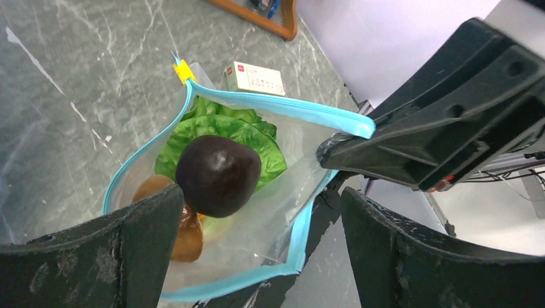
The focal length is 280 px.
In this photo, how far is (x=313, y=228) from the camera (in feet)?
1.81

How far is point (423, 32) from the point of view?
651 millimetres

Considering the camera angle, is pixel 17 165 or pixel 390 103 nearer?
pixel 390 103

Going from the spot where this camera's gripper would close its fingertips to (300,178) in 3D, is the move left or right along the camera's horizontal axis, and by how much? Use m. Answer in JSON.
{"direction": "right", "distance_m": 0.026}

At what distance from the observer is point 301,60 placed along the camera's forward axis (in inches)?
27.35

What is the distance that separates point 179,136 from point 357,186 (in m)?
0.55

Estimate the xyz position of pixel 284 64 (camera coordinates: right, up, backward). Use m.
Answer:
(0.029, 0.213, -0.647)

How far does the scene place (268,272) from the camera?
19.9 cm

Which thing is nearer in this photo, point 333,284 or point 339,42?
point 333,284

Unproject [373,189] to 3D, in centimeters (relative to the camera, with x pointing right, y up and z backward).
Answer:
(26.5, -8.8, -72.2)

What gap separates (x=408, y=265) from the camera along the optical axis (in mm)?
73

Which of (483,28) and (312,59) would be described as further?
(312,59)

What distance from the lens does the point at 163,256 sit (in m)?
0.12

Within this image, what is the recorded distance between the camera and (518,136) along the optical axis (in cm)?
16.2

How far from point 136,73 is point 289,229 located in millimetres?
364

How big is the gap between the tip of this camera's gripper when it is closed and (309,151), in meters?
0.06

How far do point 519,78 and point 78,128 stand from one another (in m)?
0.44

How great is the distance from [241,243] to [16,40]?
0.39 meters

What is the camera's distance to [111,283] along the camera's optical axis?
3.25 inches

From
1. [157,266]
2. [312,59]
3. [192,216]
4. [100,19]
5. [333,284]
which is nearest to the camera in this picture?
[157,266]

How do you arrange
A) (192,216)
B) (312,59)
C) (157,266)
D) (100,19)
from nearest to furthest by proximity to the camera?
1. (157,266)
2. (192,216)
3. (100,19)
4. (312,59)

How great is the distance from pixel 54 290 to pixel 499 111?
0.21 m

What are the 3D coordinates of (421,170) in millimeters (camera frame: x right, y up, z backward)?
(106, -10, -194)

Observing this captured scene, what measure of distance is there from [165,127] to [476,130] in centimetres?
39.4

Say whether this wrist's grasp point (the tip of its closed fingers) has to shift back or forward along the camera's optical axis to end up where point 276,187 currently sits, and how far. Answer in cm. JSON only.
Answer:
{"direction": "forward", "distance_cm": 6.5}

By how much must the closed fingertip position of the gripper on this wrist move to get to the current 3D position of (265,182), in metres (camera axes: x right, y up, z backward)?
(0.001, -0.004, -0.074)

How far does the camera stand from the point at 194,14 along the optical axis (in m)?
0.53
